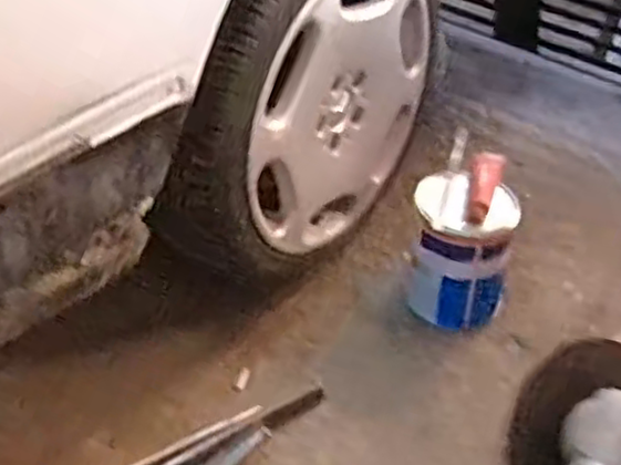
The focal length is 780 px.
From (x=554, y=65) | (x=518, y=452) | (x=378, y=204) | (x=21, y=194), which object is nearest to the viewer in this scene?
(x=518, y=452)

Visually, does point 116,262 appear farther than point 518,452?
Yes

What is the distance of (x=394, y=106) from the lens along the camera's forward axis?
140.0 centimetres

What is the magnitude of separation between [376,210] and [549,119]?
0.57m

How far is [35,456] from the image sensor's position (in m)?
1.22

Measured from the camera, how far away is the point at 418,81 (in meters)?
1.43

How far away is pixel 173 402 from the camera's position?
1.26m

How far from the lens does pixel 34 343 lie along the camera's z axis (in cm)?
122.0

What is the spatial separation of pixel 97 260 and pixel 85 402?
11.92 inches

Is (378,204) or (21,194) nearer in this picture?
(21,194)

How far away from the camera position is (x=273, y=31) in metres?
1.03

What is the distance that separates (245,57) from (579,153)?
3.337ft

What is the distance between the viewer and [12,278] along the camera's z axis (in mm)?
911

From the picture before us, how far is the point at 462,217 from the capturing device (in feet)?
4.02

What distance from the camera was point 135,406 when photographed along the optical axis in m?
1.25

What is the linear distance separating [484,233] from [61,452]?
742 mm

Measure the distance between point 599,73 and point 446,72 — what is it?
370 mm

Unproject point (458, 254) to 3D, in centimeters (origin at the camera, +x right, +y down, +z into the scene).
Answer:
(23.3, 3.4, 123.4)

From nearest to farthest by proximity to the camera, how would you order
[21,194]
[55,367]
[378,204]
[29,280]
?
[21,194], [29,280], [55,367], [378,204]

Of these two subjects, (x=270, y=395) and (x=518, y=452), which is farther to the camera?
(x=270, y=395)

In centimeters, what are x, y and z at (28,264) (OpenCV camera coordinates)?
(-33.2, 3.7, 92.2)

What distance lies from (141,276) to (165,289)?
0.04 m

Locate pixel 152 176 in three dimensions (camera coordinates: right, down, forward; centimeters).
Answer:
(-20.7, -7.3, 102.4)
